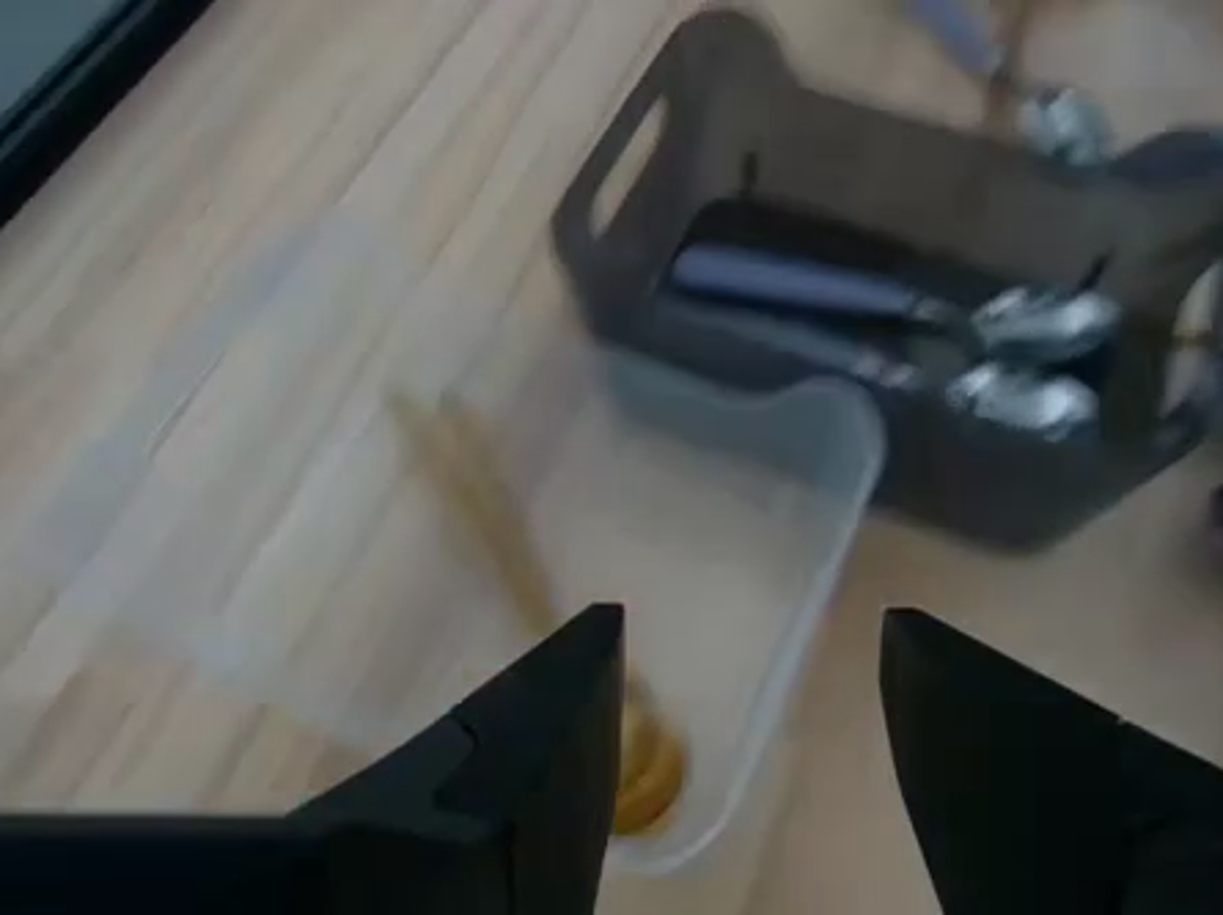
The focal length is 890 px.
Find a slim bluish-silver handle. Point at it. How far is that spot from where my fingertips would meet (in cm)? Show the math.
Where the fingertips would meet: pixel (769, 658), depth ≈ 11.0 cm
Slim bluish-silver handle: pixel (740, 273), depth ≈ 34.8 cm
Forward = object depth − fingertip depth = 34.8 − 11.0 = 23.8 cm
Right of the fingertips ≈ 1.1 cm
Down from the fingertips ≈ -10.9 cm
Total distance = √(forward² + right² + down²) = √(23.8² + 1.1² + (-10.9)²) = 26.2 cm
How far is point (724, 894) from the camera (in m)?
0.253
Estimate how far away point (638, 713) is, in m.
0.269
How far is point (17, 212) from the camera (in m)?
0.377
